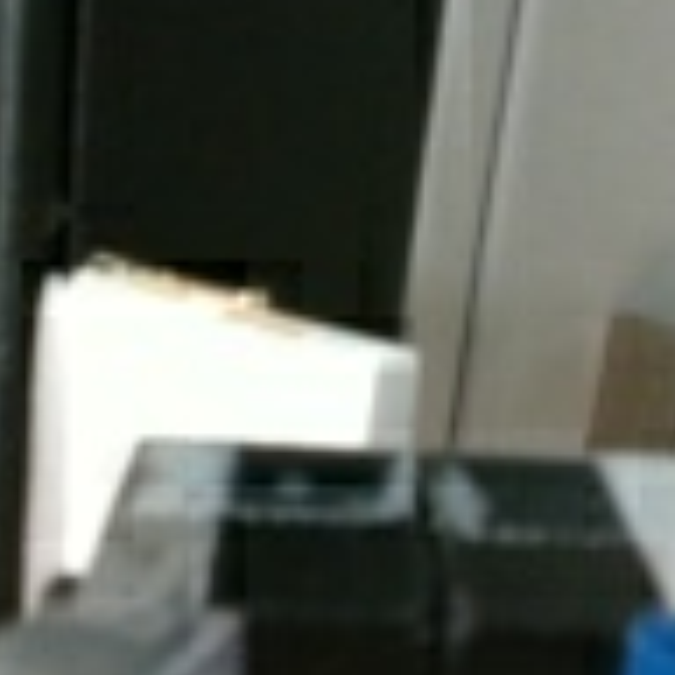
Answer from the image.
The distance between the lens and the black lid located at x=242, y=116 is 10 centimeters.
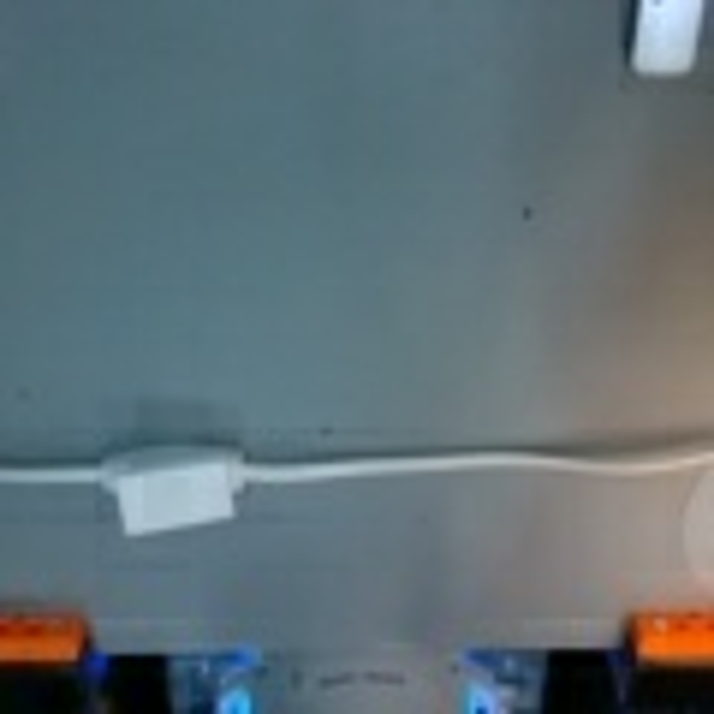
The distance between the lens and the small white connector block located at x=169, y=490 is 37 centimeters.
